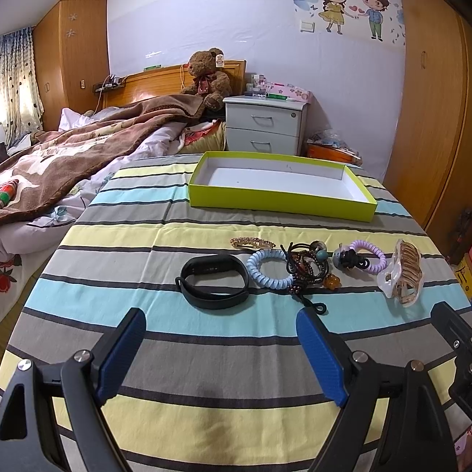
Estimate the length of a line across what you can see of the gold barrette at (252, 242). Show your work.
True size ≈ 4.9 cm
Opposite edges: (230, 242), (274, 243)
Size in pixels = √((274 − 230)² + (243 − 242)²) = 44 px
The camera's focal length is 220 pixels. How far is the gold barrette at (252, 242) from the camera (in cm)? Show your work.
Depth = focal length × true size ÷ size in pixels = 220 × 4.9 ÷ 44 = 24.5 cm
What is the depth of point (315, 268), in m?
0.221
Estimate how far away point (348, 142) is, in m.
1.175
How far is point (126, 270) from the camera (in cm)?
22.2
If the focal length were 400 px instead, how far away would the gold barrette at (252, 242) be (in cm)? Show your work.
Depth = focal length × true size ÷ size in pixels = 400 × 4.9 ÷ 44 = 44.5 cm
